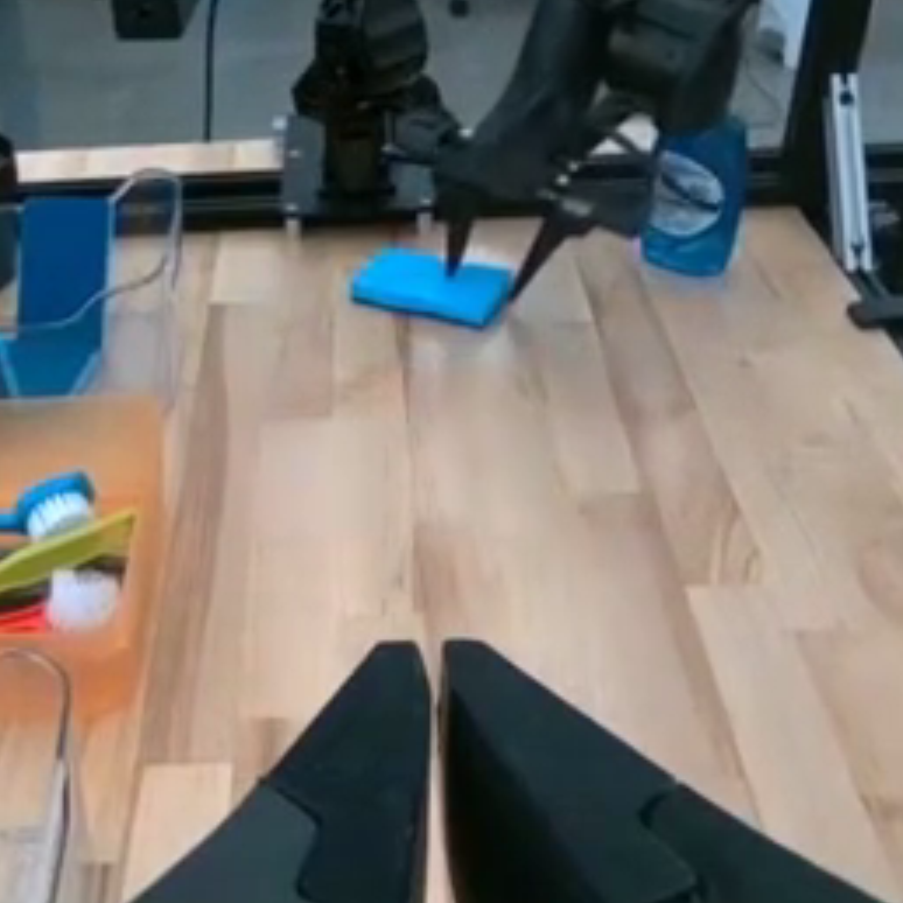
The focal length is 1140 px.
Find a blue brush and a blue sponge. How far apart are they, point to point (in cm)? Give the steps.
Blue brush: pixel (57, 498), depth: about 62.5 cm
Blue sponge: pixel (400, 285), depth: about 83.3 cm
Difference across the image: about 25.5 cm
Depth difference = 83.3 - 62.5 = 20.8 cm
Straight-line distance = sqrt(difference across the image^2 + depth difference^2) = sqrt(25.5^2 + 20.8^2) = 32.9 cm
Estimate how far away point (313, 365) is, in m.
0.779
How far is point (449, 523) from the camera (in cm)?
64.9
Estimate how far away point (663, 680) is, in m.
0.551
